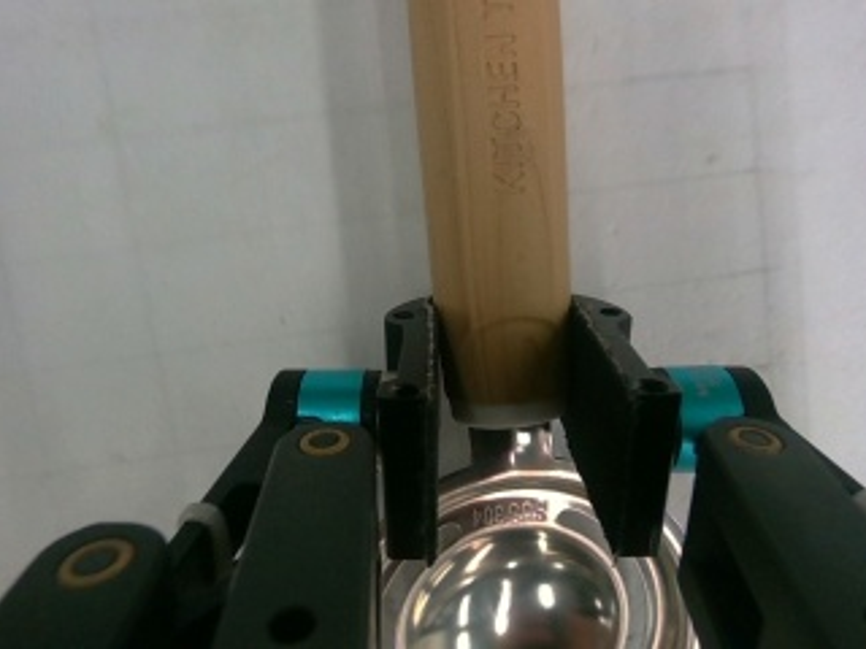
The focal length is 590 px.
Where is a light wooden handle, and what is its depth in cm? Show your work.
Location: (485, 41)
Edges: (427, 215), (568, 207)
Size in the image = sqrt((568 - 427)^2 + (215 - 207)^2) = 141 px
Actual size ≈ 2.0 cm
Distance from the camera = focal length * actual size / size in the image = 590 * 2.0 / 141 = 8.4 cm
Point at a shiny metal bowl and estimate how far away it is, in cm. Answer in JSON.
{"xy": [523, 588], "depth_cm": 9.9}
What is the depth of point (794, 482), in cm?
5.9
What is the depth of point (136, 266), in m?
0.11
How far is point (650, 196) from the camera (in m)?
0.11
